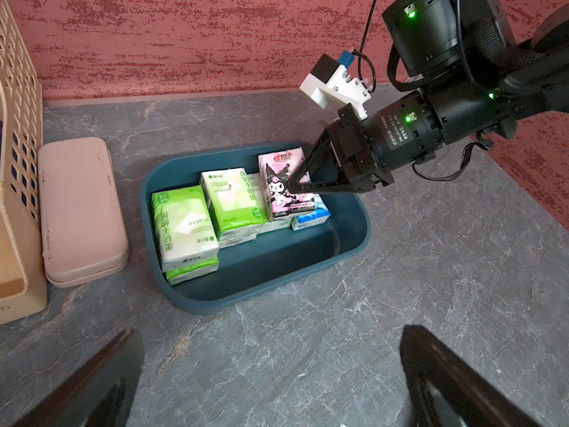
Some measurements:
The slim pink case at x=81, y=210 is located 27.1 cm from the end effector's fingertips.
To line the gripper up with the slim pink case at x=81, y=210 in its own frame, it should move 19.6 cm to the left and 5.9 cm down.
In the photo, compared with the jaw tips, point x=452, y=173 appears higher.
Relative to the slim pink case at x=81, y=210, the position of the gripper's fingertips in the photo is lower.
